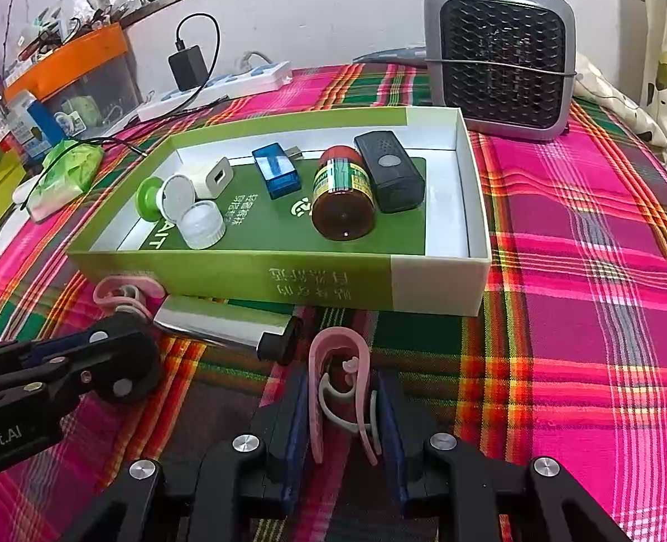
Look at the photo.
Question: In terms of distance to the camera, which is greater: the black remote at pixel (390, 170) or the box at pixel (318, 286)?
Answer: black remote

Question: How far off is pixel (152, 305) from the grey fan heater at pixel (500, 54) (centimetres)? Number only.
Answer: 27.7

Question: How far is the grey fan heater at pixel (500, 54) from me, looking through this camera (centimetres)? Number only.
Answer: 18.7

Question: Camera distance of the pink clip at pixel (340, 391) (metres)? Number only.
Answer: 0.118

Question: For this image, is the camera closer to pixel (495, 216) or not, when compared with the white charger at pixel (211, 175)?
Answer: Yep

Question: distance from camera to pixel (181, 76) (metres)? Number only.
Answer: 0.425

